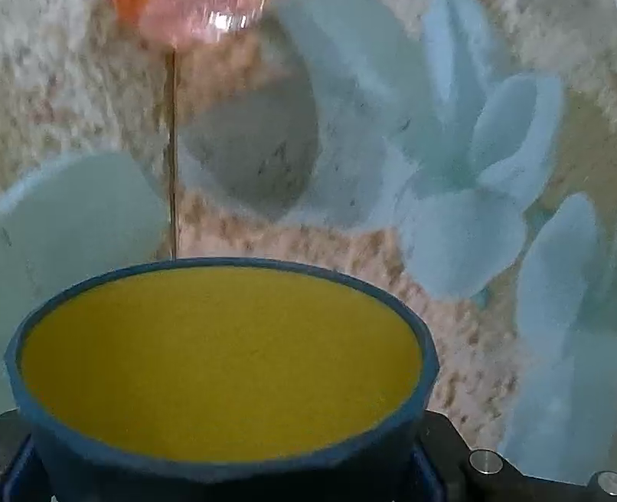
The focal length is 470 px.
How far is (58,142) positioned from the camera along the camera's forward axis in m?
0.124

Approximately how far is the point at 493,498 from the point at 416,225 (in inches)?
4.46

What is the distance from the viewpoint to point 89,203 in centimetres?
12.7

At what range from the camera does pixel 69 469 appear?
0.198ft

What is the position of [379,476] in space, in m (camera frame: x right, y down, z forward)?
(0.013, 0.038, 0.073)

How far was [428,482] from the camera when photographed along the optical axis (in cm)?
8.2

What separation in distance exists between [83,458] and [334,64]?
0.149 metres

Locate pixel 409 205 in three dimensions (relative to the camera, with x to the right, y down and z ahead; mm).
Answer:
(38, -16, 172)

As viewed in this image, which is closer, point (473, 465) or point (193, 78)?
point (473, 465)

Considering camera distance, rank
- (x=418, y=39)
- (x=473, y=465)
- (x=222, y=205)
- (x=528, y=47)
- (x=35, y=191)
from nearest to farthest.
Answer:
(x=473, y=465) → (x=35, y=191) → (x=222, y=205) → (x=418, y=39) → (x=528, y=47)

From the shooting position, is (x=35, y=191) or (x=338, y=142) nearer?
(x=35, y=191)

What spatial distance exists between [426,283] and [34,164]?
5.57 inches

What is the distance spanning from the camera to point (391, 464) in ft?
0.246

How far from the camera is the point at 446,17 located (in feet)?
0.610

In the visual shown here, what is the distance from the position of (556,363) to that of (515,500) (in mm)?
162

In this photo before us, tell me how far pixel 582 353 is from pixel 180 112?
22.7cm

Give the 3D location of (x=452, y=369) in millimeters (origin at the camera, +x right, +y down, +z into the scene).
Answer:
(59, 47, 179)

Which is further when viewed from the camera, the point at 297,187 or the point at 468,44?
the point at 468,44

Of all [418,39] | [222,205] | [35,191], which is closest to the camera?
[35,191]

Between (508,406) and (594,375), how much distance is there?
0.077m

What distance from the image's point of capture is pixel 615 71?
0.819 feet

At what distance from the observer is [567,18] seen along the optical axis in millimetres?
230

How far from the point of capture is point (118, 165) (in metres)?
0.131
